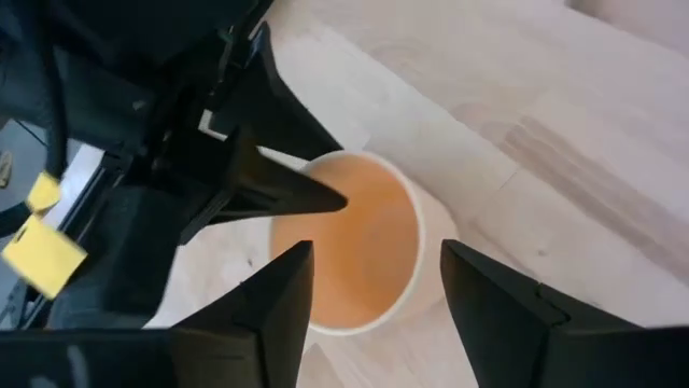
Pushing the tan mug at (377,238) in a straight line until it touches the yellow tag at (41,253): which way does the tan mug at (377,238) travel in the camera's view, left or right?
left
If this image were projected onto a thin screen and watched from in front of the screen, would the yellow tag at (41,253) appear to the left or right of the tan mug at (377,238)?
left
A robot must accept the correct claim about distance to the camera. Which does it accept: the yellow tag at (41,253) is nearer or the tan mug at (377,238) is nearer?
the yellow tag is nearer
